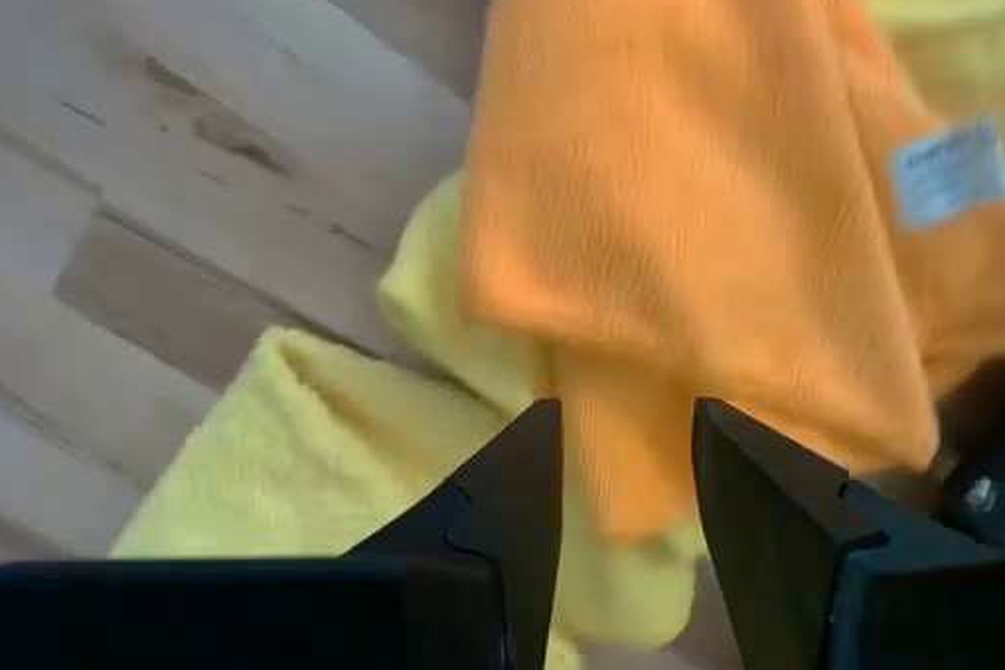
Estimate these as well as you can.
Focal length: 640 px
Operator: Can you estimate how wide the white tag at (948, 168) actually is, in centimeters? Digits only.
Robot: 2.8
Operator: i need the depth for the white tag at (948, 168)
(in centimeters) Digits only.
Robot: 16.5
